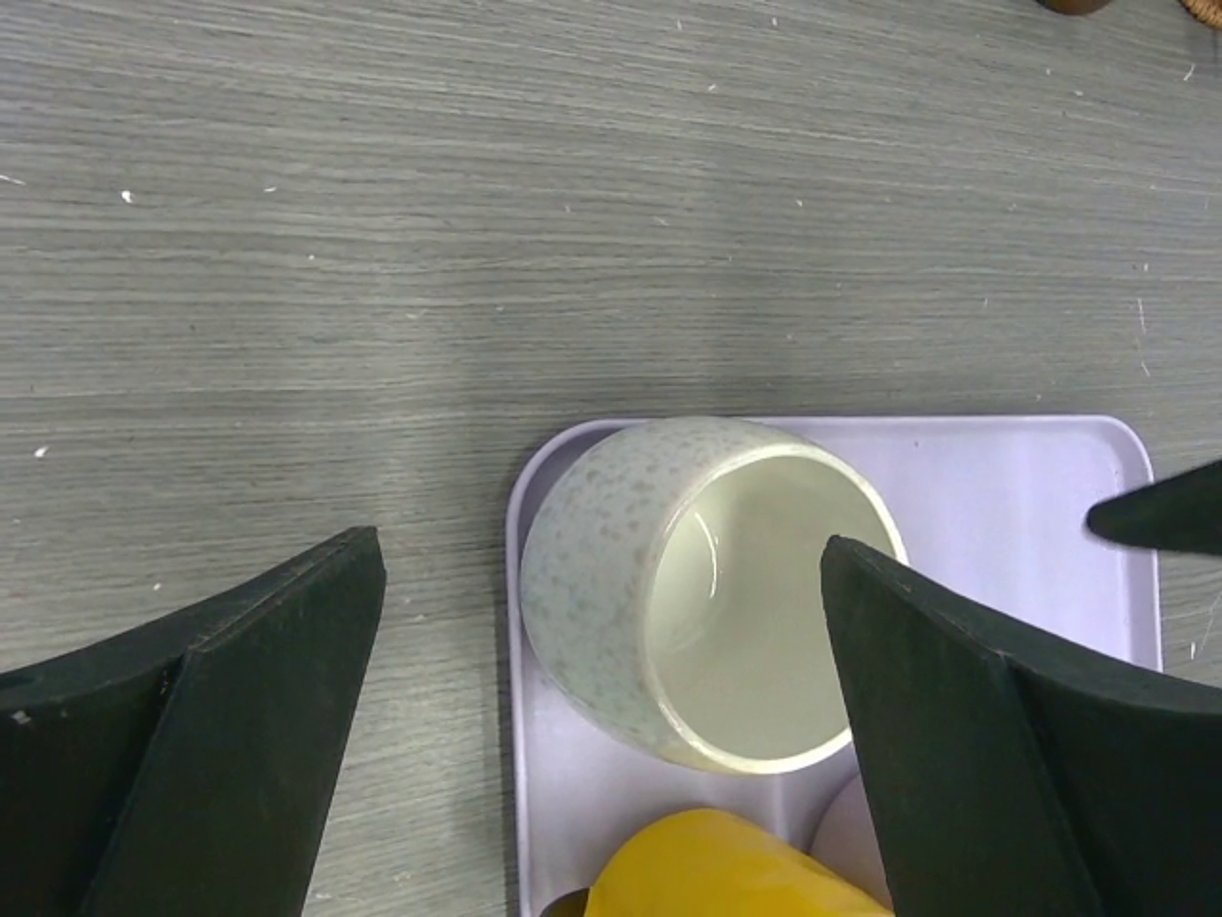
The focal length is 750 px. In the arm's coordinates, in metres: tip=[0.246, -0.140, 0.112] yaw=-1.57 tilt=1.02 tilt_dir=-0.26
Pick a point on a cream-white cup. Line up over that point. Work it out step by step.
Cream-white cup: pixel (673, 597)
Where the gripper would land: (483, 536)
Error right in the image ≈ 0.062 m
Error up in the image ≈ -0.019 m
Image right, in the arm's axes = (cos(yaw), sin(yaw)) = (cos(-1.57), sin(-1.57)) = (0.001, -1.000)
Image up, in the arm's axes = (-sin(yaw), cos(yaw)) = (1.000, 0.001)
Move = error right · image right + error up · image up = 0.062 · (0.001, -1.000) + (-0.019) · (1.000, 0.001) = (-0.019, -0.062) m
Target = tip + move = (0.246, -0.140) + (-0.019, -0.062) = (0.227, -0.202) m
Length of the move = √((-0.019)² + (-0.062)²) = 0.065 m
Lined up before the move (within 0.02 m)? 0.065 ≥ 0.02, so no
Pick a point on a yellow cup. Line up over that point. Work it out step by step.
Yellow cup: pixel (701, 860)
Where the gripper would land: (483, 536)
Error right in the image ≈ 0.060 m
Error up in the image ≈ -0.095 m
Image right, in the arm's axes = (cos(yaw), sin(yaw)) = (cos(-1.57), sin(-1.57)) = (0.001, -1.000)
Image up, in the arm's axes = (-sin(yaw), cos(yaw)) = (1.000, 0.001)
Move = error right · image right + error up · image up = 0.060 · (0.001, -1.000) + (-0.095) · (1.000, 0.001) = (-0.095, -0.060) m
Target = tip + move = (0.246, -0.140) + (-0.095, -0.060) = (0.151, -0.200) m
Length of the move = √((-0.095)² + (-0.060)²) = 0.112 m
Lined up before the move (within 0.02 m)? 0.112 ≥ 0.02, so no
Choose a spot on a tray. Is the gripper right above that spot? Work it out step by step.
Tray: pixel (990, 495)
Where the gripper would land: (483, 536)
Error right in the image ≈ 0.219 m
Error up in the image ≈ 0.019 m
Image right, in the arm's axes = (cos(yaw), sin(yaw)) = (cos(-1.57), sin(-1.57)) = (0.001, -1.000)
Image up, in the arm's axes = (-sin(yaw), cos(yaw)) = (1.000, 0.001)
Move = error right · image right + error up · image up = 0.219 · (0.001, -1.000) + 0.019 · (1.000, 0.001) = (0.019, -0.219) m
Target = tip + move = (0.246, -0.140) + (0.019, -0.219) = (0.265, -0.359) m
Length of the move = √(0.019² + (-0.219)²) = 0.220 m
Lined up (within 0.02 m)? 0.220 ≥ 0.02, so no
